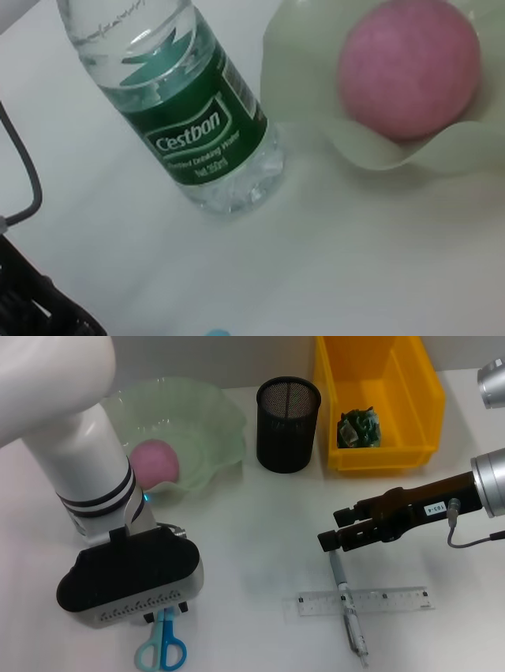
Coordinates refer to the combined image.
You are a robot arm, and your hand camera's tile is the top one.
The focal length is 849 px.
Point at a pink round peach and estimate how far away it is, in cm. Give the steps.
Location: (411, 64)
Edge pixels: (350, 32), (471, 101)
Apparent size = sqrt((471 - 350)^2 + (101 - 32)^2) = 139 px
Physical size: about 6.2 cm
Depth = focal length * physical size / apparent size = 849 * 6.2 / 139 = 37.9 cm
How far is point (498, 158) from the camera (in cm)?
34.9
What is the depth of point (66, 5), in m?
0.377
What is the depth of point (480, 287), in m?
0.333
